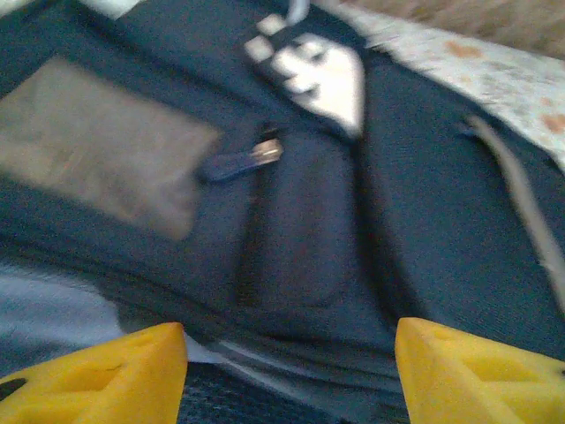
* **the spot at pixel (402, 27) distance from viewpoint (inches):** 19
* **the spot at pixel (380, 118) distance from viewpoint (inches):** 9
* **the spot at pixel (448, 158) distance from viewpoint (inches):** 9
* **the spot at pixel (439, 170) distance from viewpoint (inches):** 9
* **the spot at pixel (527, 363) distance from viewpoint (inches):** 3
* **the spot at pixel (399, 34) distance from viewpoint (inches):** 19
